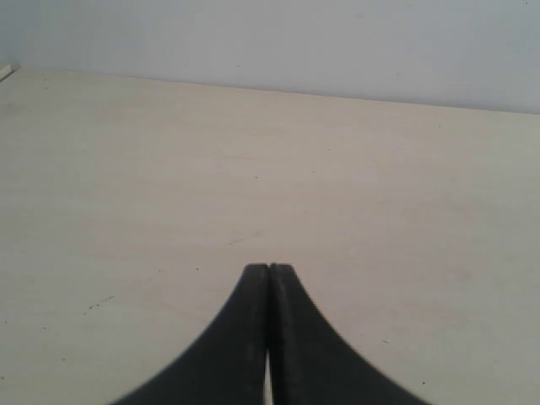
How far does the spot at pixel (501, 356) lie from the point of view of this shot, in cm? 31.0 cm
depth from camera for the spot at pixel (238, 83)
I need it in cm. 67.1 cm
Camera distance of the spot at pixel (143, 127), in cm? 54.0 cm
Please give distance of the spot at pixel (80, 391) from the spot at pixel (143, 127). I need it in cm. 34.6 cm
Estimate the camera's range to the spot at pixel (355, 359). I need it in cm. 7.3 cm
